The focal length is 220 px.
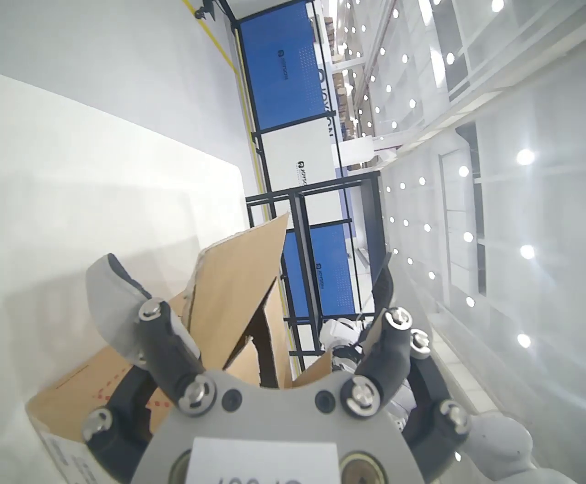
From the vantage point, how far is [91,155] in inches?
9.79

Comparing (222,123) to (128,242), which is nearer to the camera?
(128,242)

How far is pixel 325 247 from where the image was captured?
10.008 feet

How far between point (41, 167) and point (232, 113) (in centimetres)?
275.6

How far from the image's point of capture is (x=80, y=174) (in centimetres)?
23.4

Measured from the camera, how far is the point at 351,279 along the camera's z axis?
3.147m

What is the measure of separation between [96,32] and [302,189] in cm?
126.9

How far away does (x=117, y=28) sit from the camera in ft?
3.472

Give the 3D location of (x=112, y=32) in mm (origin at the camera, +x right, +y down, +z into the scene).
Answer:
(-880, -1124, 1027)

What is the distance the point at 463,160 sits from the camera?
4.444m

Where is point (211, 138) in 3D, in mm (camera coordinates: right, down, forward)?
(-620, -978, 1963)

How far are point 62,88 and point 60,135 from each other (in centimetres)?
99.2

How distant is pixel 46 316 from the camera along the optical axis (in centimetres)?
18.5

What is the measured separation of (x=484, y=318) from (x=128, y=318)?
5847 mm

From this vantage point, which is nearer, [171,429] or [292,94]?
[171,429]

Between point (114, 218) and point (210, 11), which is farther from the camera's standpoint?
point (210, 11)

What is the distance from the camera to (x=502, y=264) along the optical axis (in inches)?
150.91
